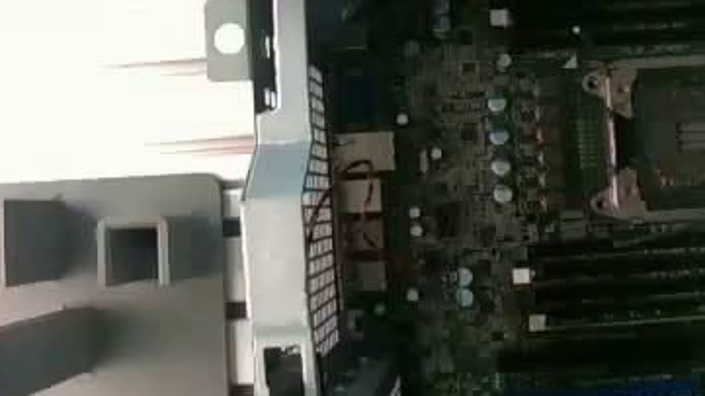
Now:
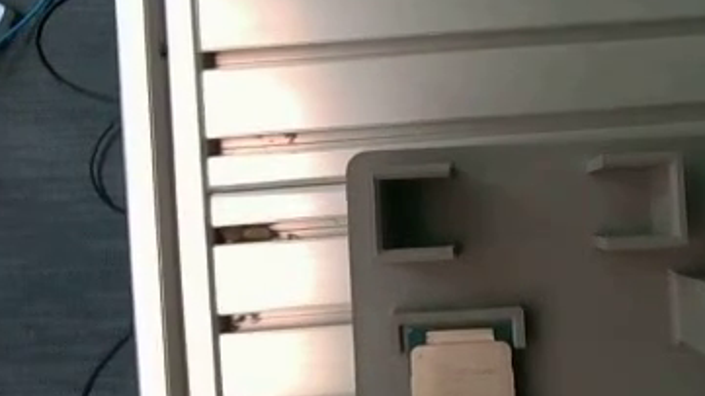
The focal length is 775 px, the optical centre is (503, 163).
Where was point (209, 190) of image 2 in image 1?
out of view
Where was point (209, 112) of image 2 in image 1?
out of view
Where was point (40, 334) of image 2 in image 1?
out of view
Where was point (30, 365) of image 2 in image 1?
out of view
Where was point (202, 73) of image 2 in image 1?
out of view
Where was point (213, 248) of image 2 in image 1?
out of view
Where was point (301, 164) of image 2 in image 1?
out of view
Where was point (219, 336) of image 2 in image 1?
out of view
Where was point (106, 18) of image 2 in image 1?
out of view
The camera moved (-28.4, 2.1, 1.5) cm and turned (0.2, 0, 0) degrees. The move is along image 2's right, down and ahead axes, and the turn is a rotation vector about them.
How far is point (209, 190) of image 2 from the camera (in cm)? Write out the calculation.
Match in image 1: out of view, so can't triangulate
Depth ≈ 34.9 cm
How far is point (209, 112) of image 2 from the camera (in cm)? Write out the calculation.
Match in image 1: out of view, so can't triangulate
Depth ≈ 34.8 cm
